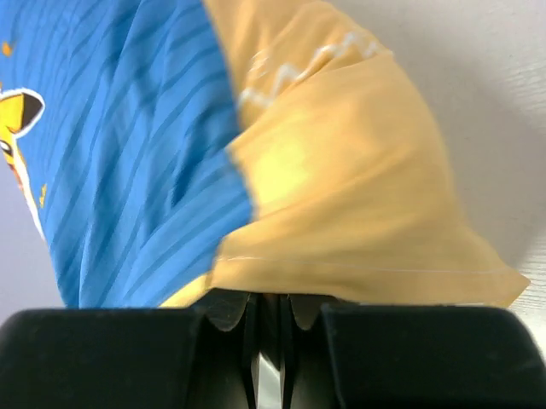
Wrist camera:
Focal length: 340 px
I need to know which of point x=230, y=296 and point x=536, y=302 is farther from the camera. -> Point x=536, y=302 is the more distant one.
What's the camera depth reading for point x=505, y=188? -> About 244 mm.
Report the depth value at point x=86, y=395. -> Its depth is about 28 mm.
